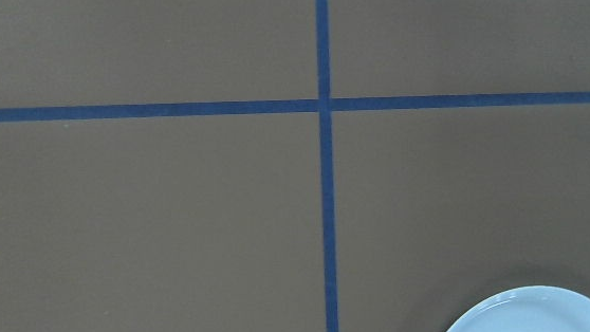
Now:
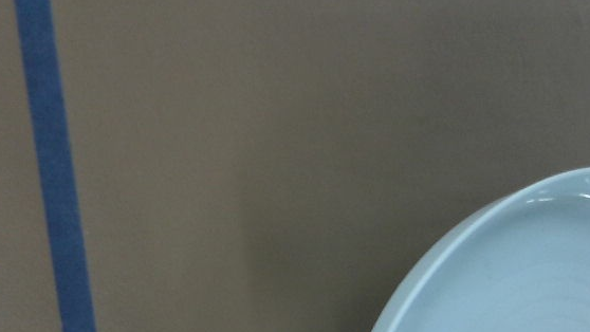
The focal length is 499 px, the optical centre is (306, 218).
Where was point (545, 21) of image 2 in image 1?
[553, 199]
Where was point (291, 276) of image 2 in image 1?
[419, 321]
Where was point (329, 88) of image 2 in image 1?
[439, 235]
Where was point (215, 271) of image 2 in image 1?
[385, 317]
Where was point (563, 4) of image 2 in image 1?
[564, 190]
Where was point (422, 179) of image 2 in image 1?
[484, 278]
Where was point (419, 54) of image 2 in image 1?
[484, 218]
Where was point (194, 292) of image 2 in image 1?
[375, 325]
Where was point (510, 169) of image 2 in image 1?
[533, 274]
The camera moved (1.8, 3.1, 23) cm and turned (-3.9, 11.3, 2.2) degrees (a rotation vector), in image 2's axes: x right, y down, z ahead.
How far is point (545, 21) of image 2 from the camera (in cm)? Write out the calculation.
Same point in image 1: (553, 199)
Lens distortion: small
Without the rotation = (553, 199) rotated by (3.9, -11.3, -2.2) degrees = (440, 160)
Disparity in y = 160 − 21 = 139 px
Pixels from centre = 160 − 218 = -58 px
Depth = (focal length × move down − pixels from centre × move ahead) / disparity = (499 × 3.1 − (-58) × 23) / 139 = (1546.9 − (-1334)) / 139 = 2880.9 / 139 = 20.7 cm
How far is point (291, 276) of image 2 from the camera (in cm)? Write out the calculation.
Same point in image 1: (419, 321)
Lens distortion: small
Without the rotation = (419, 321) rotated by (3.9, -11.3, -2.2) degrees = (321, 281)
Disparity in x = 321 − 291 = 30 px
Pixels from centre = 321 − 306 = 15 px
Depth = (focal length × move right − pixels from centre × move ahead) / disparity = (499 × 1.8 − 15 × 23) / 30 = (898.2 − 345) / 30 = 553.2 / 30 = 18.4 cm
